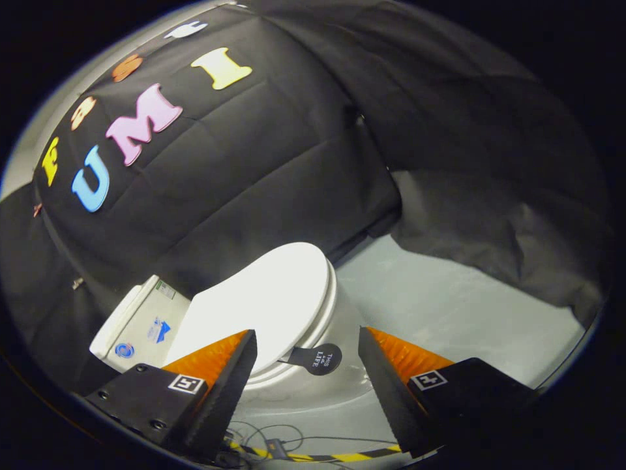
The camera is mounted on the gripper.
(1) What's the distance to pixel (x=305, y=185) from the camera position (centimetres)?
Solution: Looks like 86.9 centimetres.
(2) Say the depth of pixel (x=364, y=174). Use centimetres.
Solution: The depth is 90.6 centimetres.
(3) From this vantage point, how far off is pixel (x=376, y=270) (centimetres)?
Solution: Roughly 105.5 centimetres.
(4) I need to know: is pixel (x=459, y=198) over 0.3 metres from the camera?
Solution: Yes
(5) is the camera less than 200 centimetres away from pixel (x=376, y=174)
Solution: Yes
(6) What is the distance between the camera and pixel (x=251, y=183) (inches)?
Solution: Looks like 32.1 inches.
